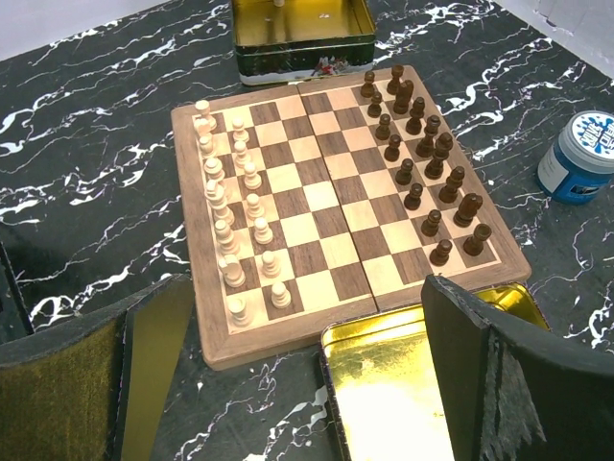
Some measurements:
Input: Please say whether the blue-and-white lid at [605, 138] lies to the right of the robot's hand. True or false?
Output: true
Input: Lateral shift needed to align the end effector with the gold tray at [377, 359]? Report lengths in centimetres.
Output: 5.1 centimetres right
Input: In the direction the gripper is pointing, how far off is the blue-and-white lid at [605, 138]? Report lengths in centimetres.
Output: about 22.8 centimetres
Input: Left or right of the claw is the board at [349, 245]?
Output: right
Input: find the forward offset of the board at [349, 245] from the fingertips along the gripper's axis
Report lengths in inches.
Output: about 5.9 inches
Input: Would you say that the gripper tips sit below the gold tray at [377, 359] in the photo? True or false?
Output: false
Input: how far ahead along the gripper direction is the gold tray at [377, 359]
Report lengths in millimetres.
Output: about 58 millimetres
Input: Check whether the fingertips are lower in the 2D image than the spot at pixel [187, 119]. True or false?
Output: true
